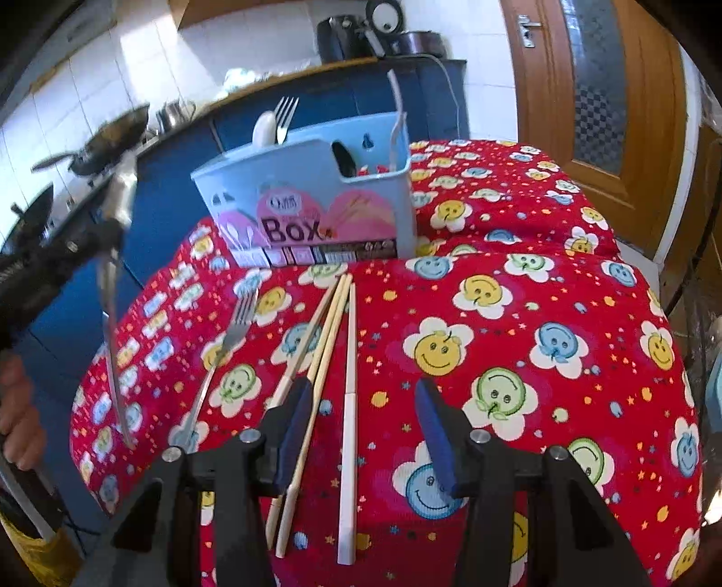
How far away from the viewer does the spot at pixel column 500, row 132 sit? about 42.4 in
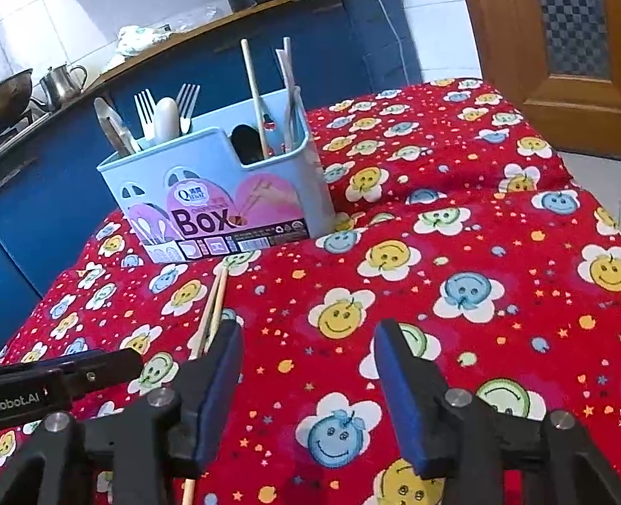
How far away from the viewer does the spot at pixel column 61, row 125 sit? about 23.7 in
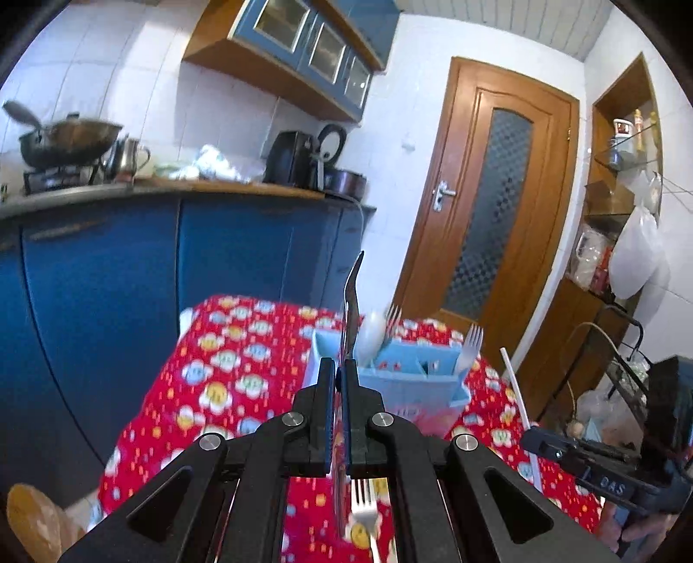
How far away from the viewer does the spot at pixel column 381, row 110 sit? about 54.1 in
